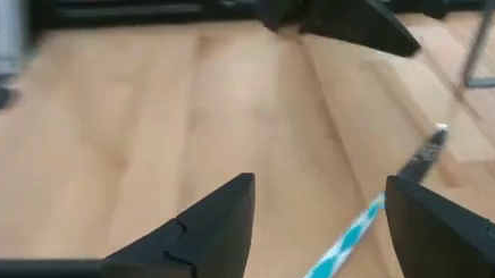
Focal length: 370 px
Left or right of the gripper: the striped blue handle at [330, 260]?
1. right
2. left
1.
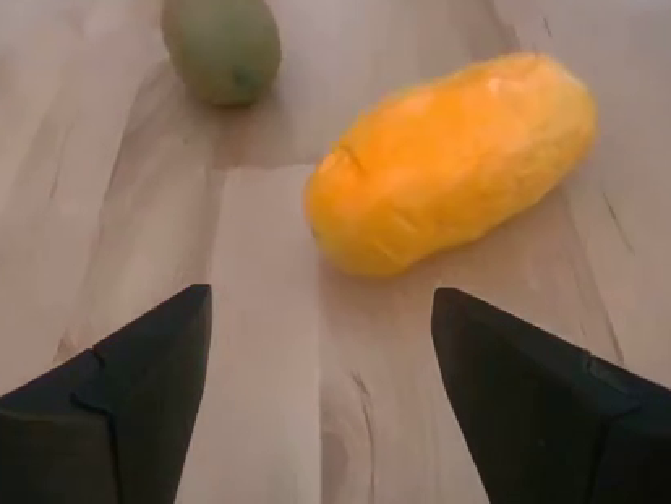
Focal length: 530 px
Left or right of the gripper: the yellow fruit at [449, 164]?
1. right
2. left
1.
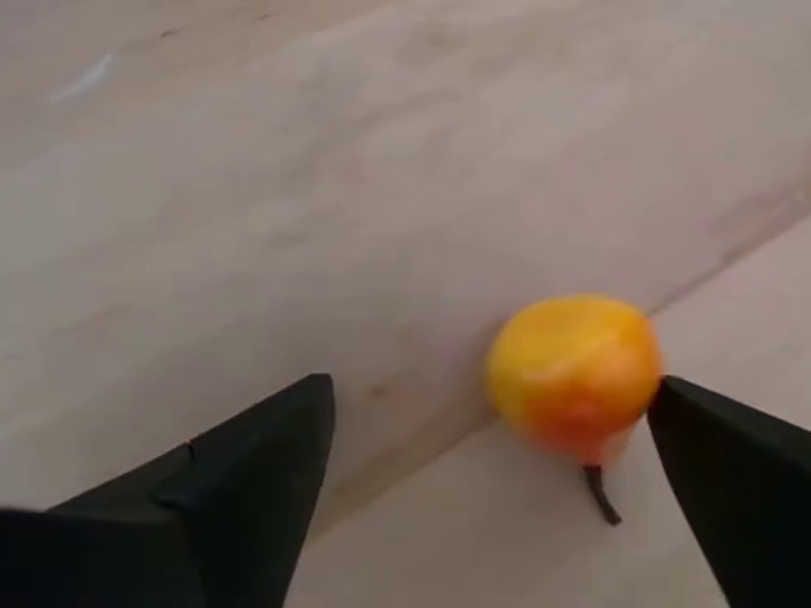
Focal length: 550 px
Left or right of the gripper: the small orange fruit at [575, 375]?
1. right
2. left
1.
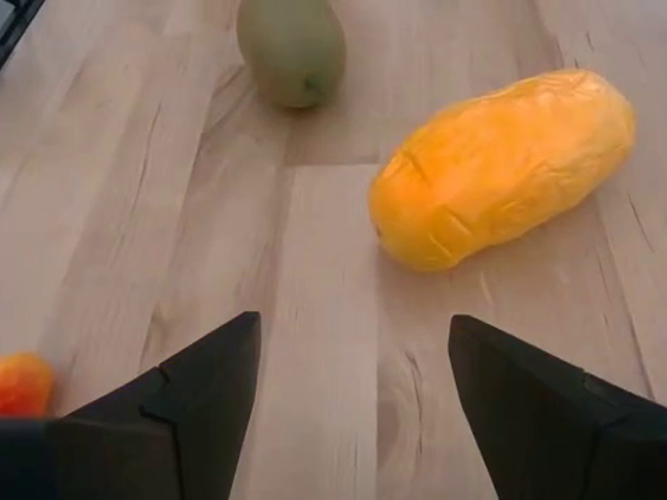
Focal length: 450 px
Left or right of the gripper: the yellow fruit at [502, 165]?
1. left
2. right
2.
